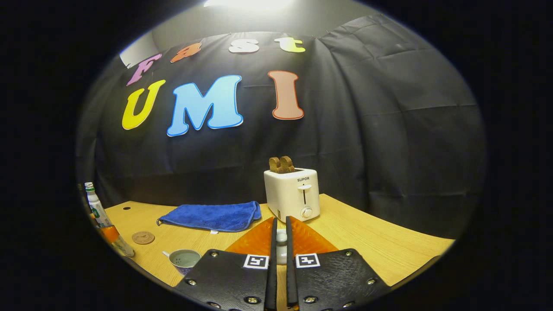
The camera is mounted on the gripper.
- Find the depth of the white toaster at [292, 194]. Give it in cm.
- Approximately 35.3 cm.
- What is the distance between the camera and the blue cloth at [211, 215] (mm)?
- Approximately 398 mm.
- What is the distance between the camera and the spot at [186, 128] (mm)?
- Approximately 529 mm.
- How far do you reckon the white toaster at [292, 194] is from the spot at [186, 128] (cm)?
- Approximately 56.3 cm.
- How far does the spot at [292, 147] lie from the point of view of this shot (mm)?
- Approximately 672 mm.
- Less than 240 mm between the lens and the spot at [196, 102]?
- No.
